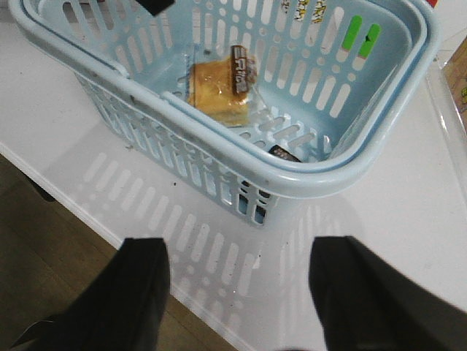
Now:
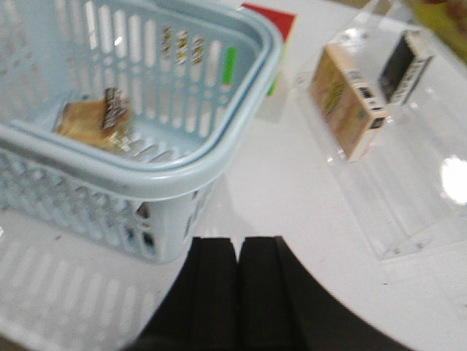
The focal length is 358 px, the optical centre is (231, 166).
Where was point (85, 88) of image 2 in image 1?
[212, 40]
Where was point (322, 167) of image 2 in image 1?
[441, 161]
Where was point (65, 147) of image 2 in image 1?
[218, 133]
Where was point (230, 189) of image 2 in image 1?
hidden
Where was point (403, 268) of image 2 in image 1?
out of view
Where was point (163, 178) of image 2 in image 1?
[304, 180]
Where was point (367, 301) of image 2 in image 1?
hidden
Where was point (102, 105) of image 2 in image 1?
[230, 64]
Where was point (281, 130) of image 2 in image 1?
[402, 111]
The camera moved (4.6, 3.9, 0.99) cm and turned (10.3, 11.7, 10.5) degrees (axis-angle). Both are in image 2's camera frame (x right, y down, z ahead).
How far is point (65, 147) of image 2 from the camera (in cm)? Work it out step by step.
Same point in image 1: (218, 133)
Lens distortion: small
With the camera's turn undone = (218, 133) rotated by (-10.3, -11.7, -10.5) degrees = (143, 207)
Parallax in x = 143 − 65 = 78 px
Pixels from centre = 143 − 231 = -88 px
Depth = (focal length × move right − pixels from centre × move ahead) / parallax = (358 × 4.6 − (-88) × 0.99) / 78 = (1646.8 − (-87.12)) / 78 = 1733.92 / 78 = 22.2 cm
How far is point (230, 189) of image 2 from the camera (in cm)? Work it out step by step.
Same point in image 1: hidden, so can't triangulate
Depth ≈ 45.3 cm
